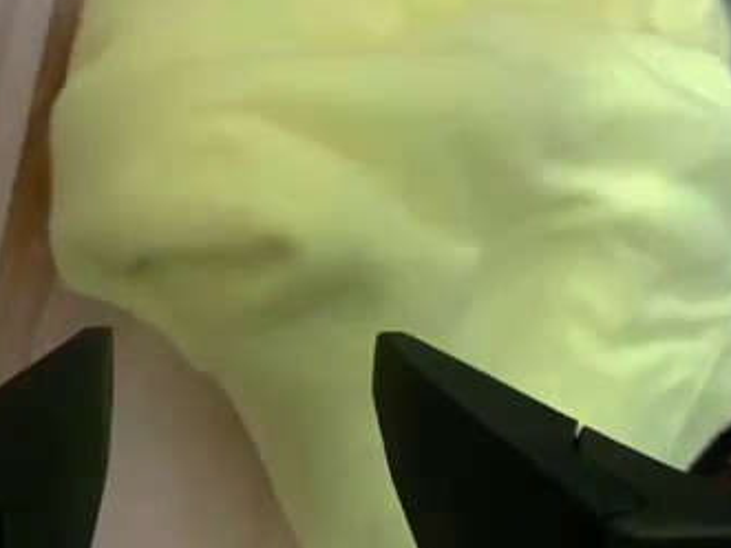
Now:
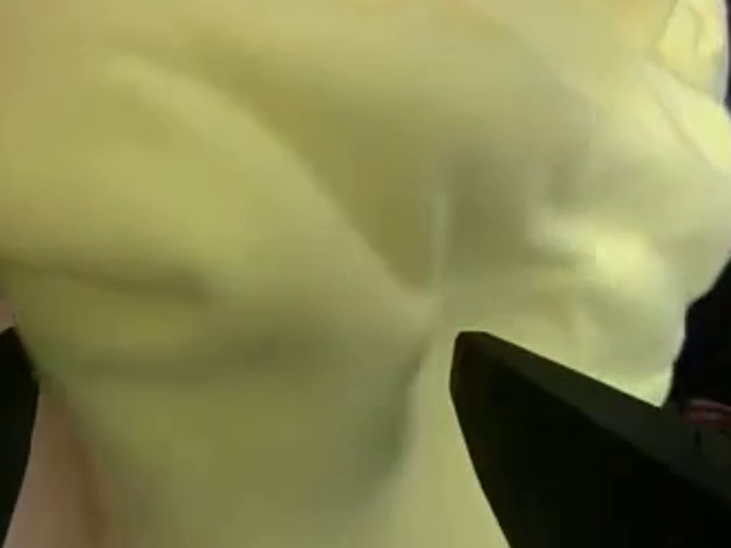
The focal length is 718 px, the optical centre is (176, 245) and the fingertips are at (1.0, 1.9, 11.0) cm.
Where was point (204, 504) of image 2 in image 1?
[326, 434]
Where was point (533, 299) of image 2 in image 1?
[564, 235]
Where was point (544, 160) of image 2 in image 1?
[526, 131]
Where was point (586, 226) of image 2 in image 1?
[595, 171]
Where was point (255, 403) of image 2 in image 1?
[341, 347]
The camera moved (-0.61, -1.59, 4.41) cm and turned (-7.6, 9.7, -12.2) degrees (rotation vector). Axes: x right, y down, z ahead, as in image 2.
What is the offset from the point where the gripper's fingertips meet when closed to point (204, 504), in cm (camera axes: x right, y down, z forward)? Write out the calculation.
Match in image 1: (326, 434)
Lens distortion: small
Without the rotation = (326, 434) rotated by (7.6, -9.7, 12.2) degrees = (169, 347)
Disparity in y = 347 - 504 = -157 px
Pixels from centre = 347 - 245 = 102 px
Depth = (focal length * move down - pixels from centre * move ahead) / disparity = (718 * (-1.59) - 102 * 4.41) / (-157) = (-1141.62 - 449.82) / (-157) = -1591.44 / (-157) = 10.1 cm
Right of the camera = (x - centre x) * depth / focal length = (204 - 176) * 10.1 / 718 = 0.4 cm
Down from the camera = (y - centre y) * depth / focal length = (504 - 245) * 10.1 / 718 = 3.6 cm
From the fingertips = (right, down, depth) - fingertips = (0.4, 3.6, 10.1) - (1.0, 1.9, 11.0) = (-0.6, 1.7, -0.9) cm
Between the fingers? maybe
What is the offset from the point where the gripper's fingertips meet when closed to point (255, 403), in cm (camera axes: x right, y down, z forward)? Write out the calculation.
Match in image 1: (341, 347)
Lens distortion: small
Without the rotation = (341, 347) rotated by (7.6, -9.7, 12.2) degrees = (202, 269)
Disparity in y = 269 - 403 = -134 px
Pixels from centre = 269 - 245 = 24 px
Depth = (focal length * move down - pixels from centre * move ahead) / disparity = (718 * (-1.59) - 24 * 4.41) / (-134) = (-1141.62 - 105.84) / (-134) = -1247.46 / (-134) = 9.3 cm
Right of the camera = (x - centre x) * depth / focal length = (255 - 176) * 9.3 / 718 = 1.0 cm
Down from the camera = (y - centre y) * depth / focal length = (403 - 245) * 9.3 / 718 = 2.0 cm
From the fingertips = (right, down, depth) - fingertips = (1.0, 2.0, 9.3) - (1.0, 1.9, 11.0) = (0.0, 0.1, -1.7) cm
Between the fingers? yes
